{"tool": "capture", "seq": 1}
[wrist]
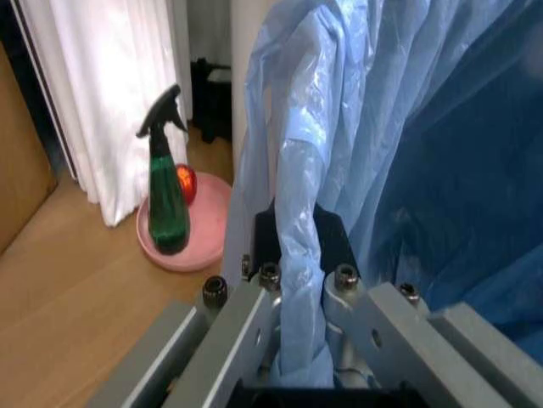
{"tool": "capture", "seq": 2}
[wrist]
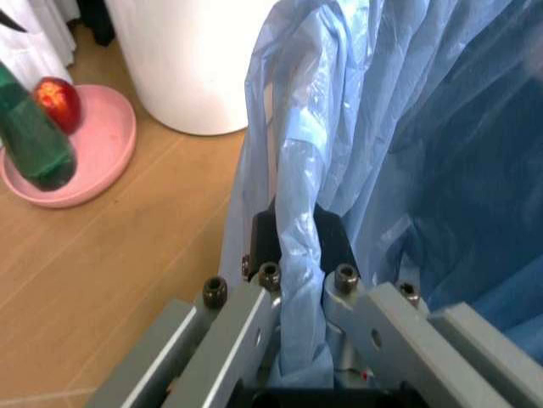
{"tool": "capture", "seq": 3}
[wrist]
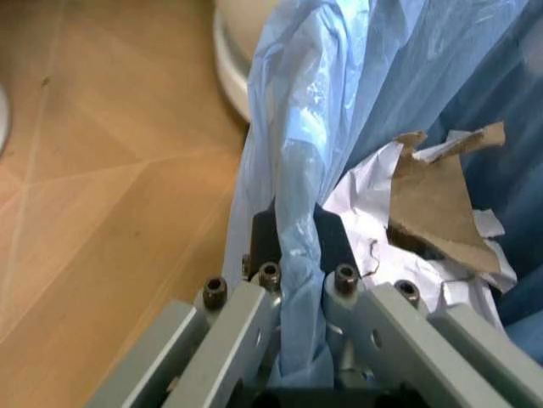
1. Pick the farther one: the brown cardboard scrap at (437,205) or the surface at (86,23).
surface at (86,23)
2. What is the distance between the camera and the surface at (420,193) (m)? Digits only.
0.243
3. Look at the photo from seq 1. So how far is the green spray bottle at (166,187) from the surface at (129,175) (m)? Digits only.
0.126
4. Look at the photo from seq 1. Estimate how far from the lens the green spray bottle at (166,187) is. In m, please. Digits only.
0.488
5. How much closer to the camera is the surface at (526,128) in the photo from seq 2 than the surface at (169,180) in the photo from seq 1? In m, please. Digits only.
0.314
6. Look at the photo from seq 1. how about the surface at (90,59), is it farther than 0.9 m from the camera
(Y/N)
N
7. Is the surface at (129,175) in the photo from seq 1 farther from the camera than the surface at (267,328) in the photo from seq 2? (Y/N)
Y
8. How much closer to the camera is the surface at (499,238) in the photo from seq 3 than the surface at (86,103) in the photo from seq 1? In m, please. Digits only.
0.231
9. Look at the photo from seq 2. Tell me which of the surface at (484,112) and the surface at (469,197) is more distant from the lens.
surface at (469,197)
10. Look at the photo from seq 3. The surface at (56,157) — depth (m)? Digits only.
0.504
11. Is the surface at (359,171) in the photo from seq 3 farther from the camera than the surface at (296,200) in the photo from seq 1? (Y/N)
Y
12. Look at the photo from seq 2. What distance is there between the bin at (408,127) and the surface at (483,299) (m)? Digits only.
0.121
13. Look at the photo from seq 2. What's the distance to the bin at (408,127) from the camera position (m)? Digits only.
0.205
